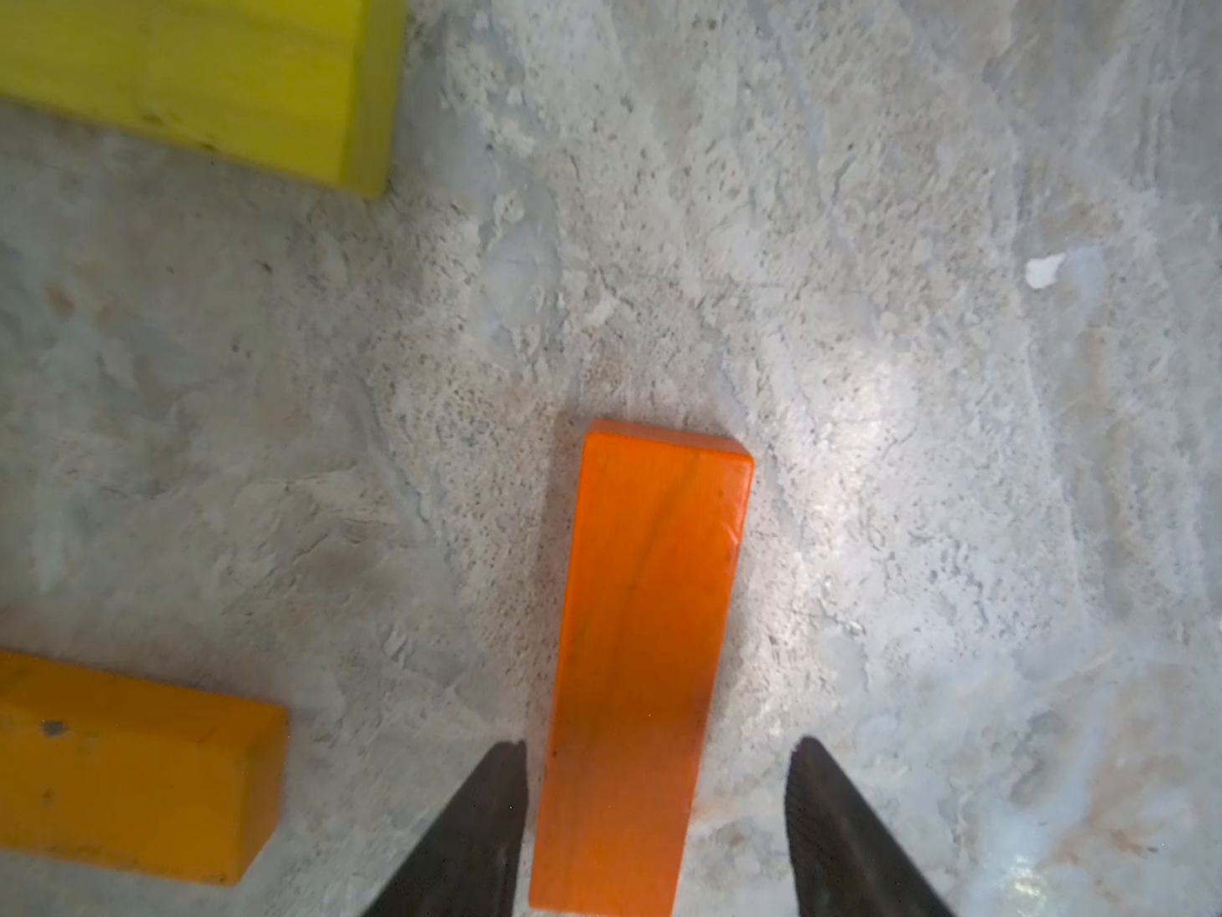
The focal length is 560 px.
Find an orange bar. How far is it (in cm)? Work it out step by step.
Location: (644, 654)
Endpoints: (557, 664), (714, 684)
Apparent size = √((714 − 557)² + (684 − 664)²) = 158 px
Physical size ≈ 2.8 cm
Distance = focal length × physical size ÷ apparent size = 560 × 2.8 ÷ 158 = 9.9 cm
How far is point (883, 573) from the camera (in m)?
0.11
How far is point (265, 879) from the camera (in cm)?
11.5
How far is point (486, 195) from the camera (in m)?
0.09
